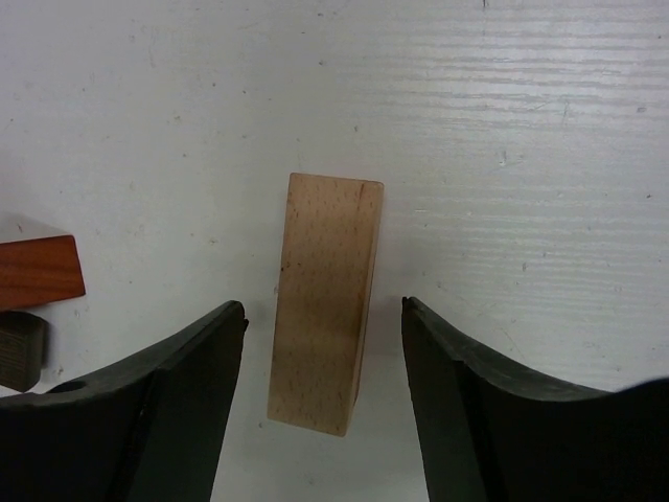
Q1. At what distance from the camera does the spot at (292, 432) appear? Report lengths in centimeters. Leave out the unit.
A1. 18

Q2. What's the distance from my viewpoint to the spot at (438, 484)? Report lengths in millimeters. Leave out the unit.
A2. 98

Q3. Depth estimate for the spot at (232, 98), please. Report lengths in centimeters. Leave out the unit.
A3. 17

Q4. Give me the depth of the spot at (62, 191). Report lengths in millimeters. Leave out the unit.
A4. 190

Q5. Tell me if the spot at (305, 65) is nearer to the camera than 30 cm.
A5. yes

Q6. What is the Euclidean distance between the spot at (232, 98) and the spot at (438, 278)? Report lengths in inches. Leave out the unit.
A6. 4

